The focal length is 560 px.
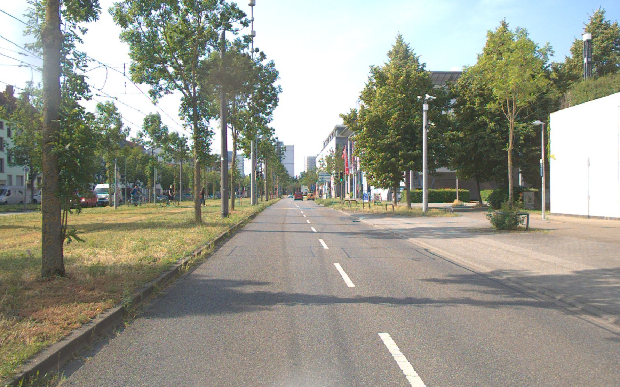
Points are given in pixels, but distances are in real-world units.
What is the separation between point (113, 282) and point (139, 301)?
1.17 meters

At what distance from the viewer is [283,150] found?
7382 centimetres

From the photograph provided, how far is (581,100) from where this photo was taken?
28791 mm

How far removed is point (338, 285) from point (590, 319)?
12.3ft

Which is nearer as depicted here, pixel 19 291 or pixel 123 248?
pixel 19 291

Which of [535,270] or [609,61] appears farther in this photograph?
[609,61]

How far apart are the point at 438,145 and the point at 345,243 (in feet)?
77.8

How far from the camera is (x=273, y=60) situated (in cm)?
2063

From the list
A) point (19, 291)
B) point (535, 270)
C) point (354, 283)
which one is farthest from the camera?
point (535, 270)

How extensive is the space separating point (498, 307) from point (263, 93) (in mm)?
26684

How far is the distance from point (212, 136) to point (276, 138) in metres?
39.1

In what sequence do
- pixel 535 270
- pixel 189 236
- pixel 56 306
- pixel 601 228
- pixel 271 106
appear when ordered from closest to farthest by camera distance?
1. pixel 56 306
2. pixel 535 270
3. pixel 189 236
4. pixel 601 228
5. pixel 271 106

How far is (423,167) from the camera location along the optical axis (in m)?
36.3

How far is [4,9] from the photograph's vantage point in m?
7.19

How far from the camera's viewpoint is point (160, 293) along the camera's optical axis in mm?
8241

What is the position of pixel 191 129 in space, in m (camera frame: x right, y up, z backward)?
(-4.38, 2.26, -20.94)

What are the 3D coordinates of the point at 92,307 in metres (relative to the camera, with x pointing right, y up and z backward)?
(-2.49, -1.25, -6.49)

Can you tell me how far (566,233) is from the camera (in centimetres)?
1823

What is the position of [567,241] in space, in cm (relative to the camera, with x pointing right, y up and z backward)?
(737, -130, -1593)

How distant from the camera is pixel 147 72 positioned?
64.5 feet

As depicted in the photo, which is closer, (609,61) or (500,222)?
(500,222)

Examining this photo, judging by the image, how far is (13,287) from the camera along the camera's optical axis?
753 cm

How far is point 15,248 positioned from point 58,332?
9.31 m
